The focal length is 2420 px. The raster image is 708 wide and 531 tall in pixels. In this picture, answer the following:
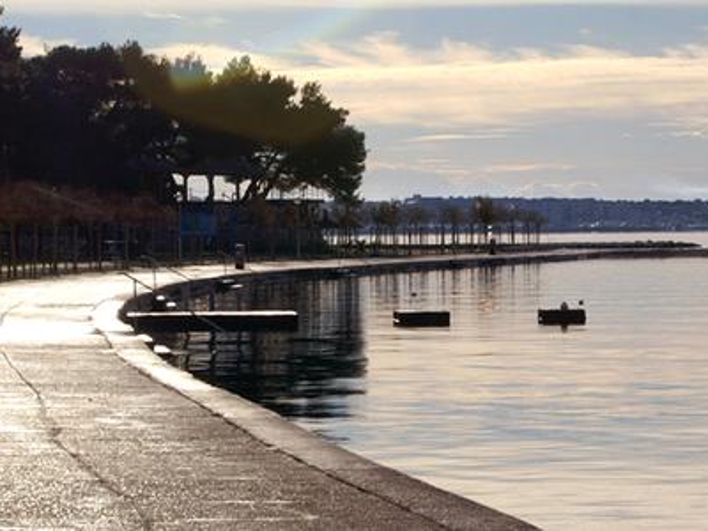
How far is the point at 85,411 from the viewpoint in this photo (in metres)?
24.7

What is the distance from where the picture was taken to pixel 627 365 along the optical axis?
170ft

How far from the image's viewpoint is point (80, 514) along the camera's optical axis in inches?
639

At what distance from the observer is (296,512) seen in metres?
16.4

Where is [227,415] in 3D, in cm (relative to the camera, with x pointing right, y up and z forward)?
(-126, -148, 2399)

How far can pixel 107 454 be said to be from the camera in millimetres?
20250

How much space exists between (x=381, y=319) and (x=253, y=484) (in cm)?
5497

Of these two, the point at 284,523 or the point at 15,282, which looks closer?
the point at 284,523

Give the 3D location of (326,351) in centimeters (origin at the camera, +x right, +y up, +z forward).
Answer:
(-63, -196, 5517)

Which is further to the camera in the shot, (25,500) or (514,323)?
(514,323)

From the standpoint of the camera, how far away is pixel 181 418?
78.3 ft

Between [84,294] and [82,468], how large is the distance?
4583 centimetres

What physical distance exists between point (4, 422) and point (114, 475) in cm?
497

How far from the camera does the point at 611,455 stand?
1189 inches

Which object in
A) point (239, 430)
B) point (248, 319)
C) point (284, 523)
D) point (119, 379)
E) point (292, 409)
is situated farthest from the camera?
point (248, 319)

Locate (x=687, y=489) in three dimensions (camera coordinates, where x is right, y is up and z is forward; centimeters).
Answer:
(366, -245, 2642)

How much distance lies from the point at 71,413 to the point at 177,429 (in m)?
2.11

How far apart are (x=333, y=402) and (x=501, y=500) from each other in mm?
14478

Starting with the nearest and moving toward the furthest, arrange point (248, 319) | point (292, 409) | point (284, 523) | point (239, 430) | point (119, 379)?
point (284, 523), point (239, 430), point (119, 379), point (292, 409), point (248, 319)

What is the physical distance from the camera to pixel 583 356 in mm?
55087

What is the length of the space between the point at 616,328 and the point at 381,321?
22.9 ft

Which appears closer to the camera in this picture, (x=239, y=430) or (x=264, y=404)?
(x=239, y=430)

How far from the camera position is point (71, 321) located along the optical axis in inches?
1843
